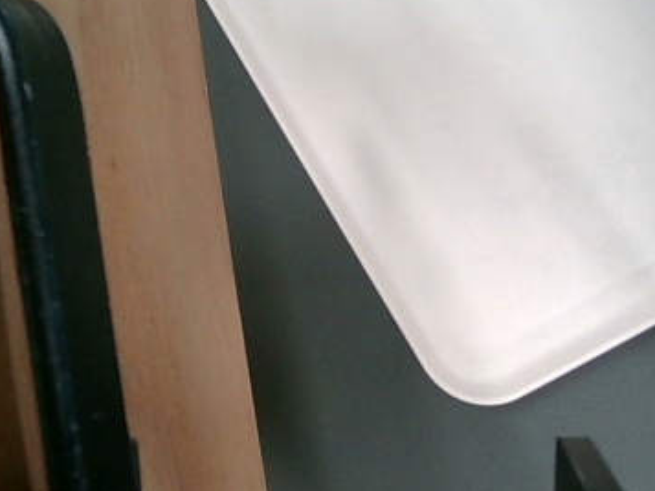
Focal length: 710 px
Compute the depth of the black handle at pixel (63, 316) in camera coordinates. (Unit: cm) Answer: 10.8 cm
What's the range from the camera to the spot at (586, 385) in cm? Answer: 33.0 cm
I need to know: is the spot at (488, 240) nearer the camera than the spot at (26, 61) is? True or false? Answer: False
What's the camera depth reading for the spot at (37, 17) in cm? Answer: 11.1 cm
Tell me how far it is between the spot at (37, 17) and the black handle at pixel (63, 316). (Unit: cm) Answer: 4.6 cm
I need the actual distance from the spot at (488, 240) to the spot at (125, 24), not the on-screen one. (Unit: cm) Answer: 21.4 cm
